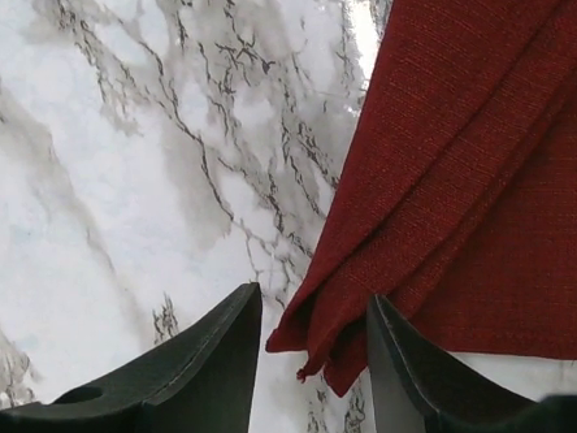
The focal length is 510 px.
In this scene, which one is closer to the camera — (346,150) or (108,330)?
(346,150)

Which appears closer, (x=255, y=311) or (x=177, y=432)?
(x=177, y=432)

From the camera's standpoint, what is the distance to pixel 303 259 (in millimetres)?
205

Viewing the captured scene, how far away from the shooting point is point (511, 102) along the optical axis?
15.9cm

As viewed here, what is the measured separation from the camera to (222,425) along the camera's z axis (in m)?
0.101

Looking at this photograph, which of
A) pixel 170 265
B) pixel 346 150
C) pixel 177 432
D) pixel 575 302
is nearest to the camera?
pixel 177 432

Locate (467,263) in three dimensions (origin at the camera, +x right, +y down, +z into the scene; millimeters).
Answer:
(65, 17, 180)

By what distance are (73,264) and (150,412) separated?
0.623 ft

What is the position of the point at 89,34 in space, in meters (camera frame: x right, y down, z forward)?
(-0.087, -0.079, 0.233)

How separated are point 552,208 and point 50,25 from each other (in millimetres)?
225

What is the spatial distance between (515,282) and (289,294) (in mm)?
87

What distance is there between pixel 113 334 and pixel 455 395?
19.2 centimetres

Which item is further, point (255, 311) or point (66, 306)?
point (66, 306)

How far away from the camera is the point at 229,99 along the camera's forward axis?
0.699 ft

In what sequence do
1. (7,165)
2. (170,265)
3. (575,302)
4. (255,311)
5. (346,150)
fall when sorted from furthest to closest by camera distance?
(7,165)
(170,265)
(346,150)
(575,302)
(255,311)

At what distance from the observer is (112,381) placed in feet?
0.275

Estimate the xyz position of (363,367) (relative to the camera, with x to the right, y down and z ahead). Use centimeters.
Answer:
(2.7, 5.5, 18.3)

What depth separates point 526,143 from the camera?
0.527 feet

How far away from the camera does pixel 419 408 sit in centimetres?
6.7

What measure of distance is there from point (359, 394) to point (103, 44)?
18.4 cm

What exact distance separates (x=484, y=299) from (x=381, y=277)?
44 mm

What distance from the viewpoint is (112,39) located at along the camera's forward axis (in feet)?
0.752

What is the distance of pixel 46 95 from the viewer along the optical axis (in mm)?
240
